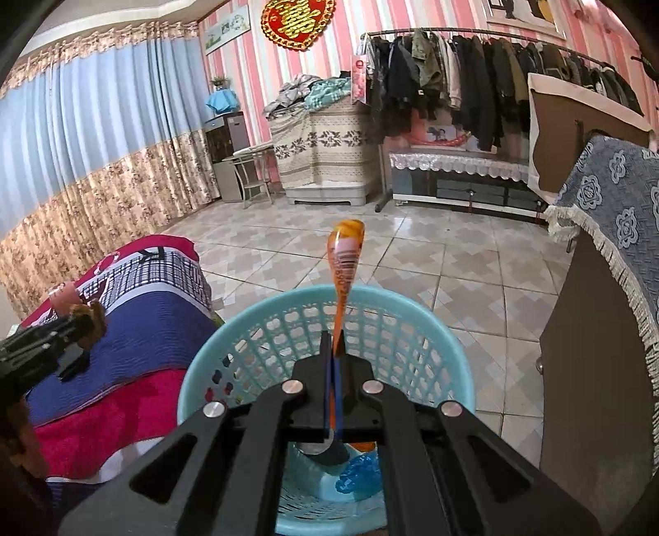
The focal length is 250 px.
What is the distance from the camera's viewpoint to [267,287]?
3.870ft

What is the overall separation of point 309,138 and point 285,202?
2.333ft

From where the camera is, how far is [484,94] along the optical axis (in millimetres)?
987

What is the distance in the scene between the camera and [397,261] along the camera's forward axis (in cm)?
120.2

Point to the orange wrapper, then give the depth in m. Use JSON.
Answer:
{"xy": [346, 256], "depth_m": 0.109}

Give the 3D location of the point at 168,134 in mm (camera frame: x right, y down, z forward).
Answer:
(-1756, -1474, 2033)

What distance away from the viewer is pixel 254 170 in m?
2.50

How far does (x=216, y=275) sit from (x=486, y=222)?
1715 millimetres

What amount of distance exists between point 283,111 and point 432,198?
1299 mm

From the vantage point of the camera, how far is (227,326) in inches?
9.74

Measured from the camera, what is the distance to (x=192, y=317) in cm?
33.3

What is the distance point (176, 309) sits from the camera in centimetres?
31.3

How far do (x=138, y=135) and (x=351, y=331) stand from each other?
285.1 centimetres

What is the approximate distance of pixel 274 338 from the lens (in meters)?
0.30

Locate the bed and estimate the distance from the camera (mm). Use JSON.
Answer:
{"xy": [144, 322], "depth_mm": 266}

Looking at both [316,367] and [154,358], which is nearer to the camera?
[316,367]

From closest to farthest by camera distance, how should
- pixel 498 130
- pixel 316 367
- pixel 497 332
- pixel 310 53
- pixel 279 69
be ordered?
pixel 316 367, pixel 497 332, pixel 498 130, pixel 310 53, pixel 279 69

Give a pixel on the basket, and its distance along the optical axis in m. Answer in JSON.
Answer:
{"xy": [288, 313], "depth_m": 0.288}

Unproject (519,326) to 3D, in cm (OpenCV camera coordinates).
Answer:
(69.3, 20.4, 72.8)

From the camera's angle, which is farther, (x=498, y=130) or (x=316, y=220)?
(x=316, y=220)
